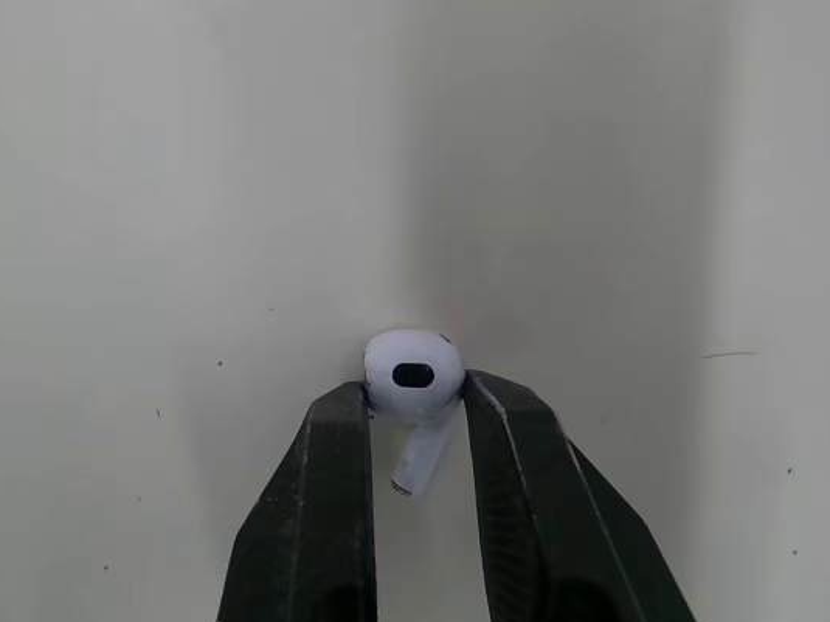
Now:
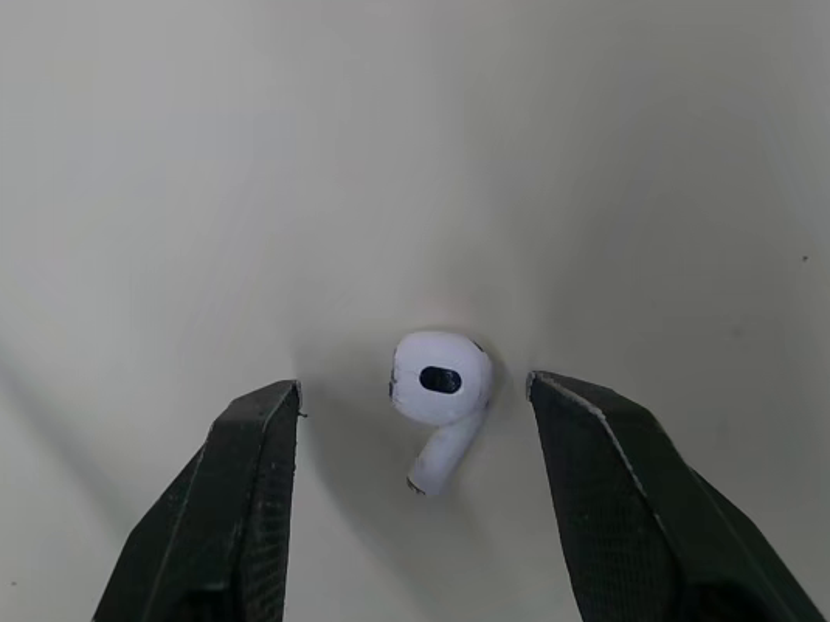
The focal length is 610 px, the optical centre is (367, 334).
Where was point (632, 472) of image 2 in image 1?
on the gripper
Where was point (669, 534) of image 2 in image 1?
on the gripper
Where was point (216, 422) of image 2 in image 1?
on the gripper
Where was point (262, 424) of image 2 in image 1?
on the gripper
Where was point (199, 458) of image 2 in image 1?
on the gripper
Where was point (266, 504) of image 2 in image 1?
on the gripper
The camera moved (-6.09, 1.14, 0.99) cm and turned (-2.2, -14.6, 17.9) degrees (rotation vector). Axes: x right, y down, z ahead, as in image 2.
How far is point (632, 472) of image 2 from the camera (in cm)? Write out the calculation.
Same point in image 1: it moves with the camera, so can't triangulate
Depth by eye ≈ 6.7 cm
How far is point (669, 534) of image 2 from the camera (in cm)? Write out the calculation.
Same point in image 1: it moves with the camera, so can't triangulate
Depth by eye ≈ 6.1 cm
